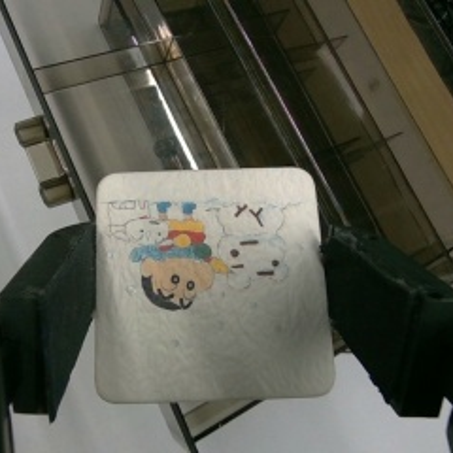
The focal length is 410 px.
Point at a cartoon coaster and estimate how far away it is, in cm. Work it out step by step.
Location: (212, 331)
Endpoints: (207, 170), (216, 398)
Span in the image = sqrt((216 - 207)**2 + (398 - 170)**2) = 228 px
Physical span ~ 5.0 cm
Distance from the camera = focal length * physical span / span in the image = 410 * 5.0 / 228 = 9.0 cm
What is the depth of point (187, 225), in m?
0.09
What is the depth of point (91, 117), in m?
0.25
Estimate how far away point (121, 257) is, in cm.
9.2
